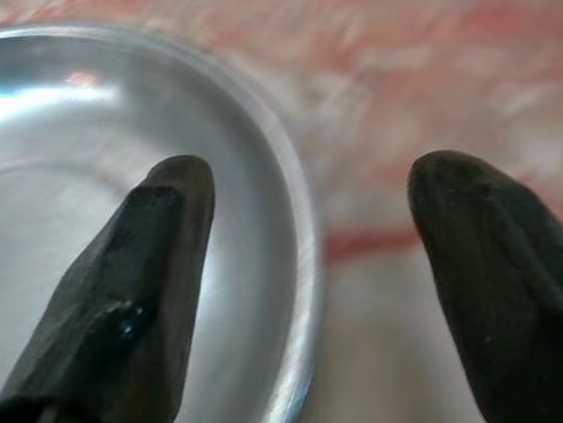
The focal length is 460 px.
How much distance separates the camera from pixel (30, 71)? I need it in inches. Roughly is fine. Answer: Roughly 7 in from the viewpoint.
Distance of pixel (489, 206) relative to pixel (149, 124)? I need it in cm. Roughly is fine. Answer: Estimated: 13 cm.
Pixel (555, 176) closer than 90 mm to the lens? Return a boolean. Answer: False
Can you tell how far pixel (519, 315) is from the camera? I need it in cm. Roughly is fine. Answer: I'd estimate 6 cm.
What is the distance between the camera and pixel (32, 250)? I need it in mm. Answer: Somewhere near 151 mm.
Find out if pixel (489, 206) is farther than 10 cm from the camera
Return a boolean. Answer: False
